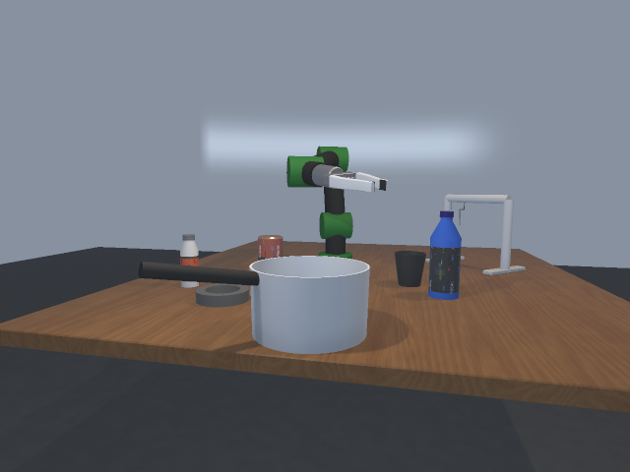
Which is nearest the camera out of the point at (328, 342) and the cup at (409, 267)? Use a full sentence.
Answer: Measured from the camera, the closer of the point at (328, 342) and the cup at (409, 267) is the point at (328, 342).
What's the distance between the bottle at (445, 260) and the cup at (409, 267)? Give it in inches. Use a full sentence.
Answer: The distance of the bottle at (445, 260) from the cup at (409, 267) is about 5.0 inches.
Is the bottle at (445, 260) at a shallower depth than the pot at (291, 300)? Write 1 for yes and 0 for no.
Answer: 0
